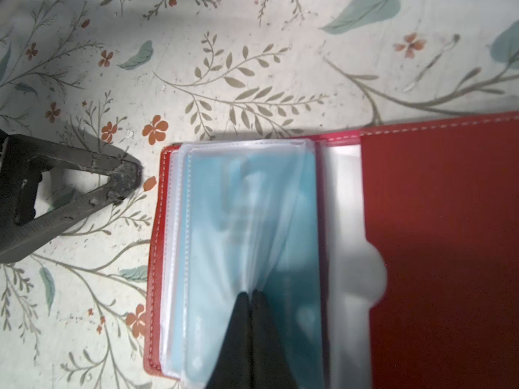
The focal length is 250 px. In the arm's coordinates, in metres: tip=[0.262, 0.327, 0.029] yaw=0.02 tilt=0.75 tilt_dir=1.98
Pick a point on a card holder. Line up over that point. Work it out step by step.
Card holder: pixel (467, 218)
Going straight down, the gripper lands at: (263, 295)
Offset right in the image ~ 0.077 m
Offset up in the image ~ 0.029 m
Image right, in the arm's axes = (cos(yaw), sin(yaw)) = (cos(0.02), sin(0.02)) = (1.000, 0.020)
Image up, in the arm's axes = (-sin(yaw), cos(yaw)) = (-0.020, 1.000)
Move = offset right * image right + offset up * image up = 0.077 * (1.000, 0.020) + 0.029 * (-0.020, 1.000) = (0.076, 0.031) m
Target = tip + move = (0.262, 0.327) + (0.076, 0.031) = (0.338, 0.358) m
Distance to move = sqrt(0.076**2 + 0.031**2) = 0.082 m
Lined up before the move (within 0.02 m)? 0.082 >= 0.02, so no
